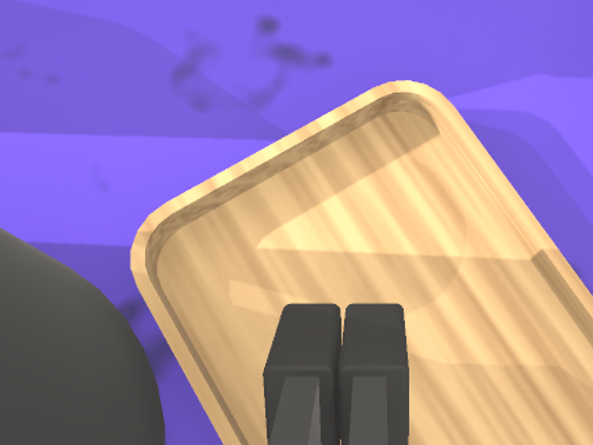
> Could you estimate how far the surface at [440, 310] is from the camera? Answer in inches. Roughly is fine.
5 in
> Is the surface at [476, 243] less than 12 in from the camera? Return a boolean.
true
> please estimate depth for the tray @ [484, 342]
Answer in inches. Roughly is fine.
5 in
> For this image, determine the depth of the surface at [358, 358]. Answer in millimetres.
94 mm
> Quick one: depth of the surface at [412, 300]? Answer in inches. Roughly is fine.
5 in
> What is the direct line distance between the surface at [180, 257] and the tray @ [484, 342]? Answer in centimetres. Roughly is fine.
6 cm
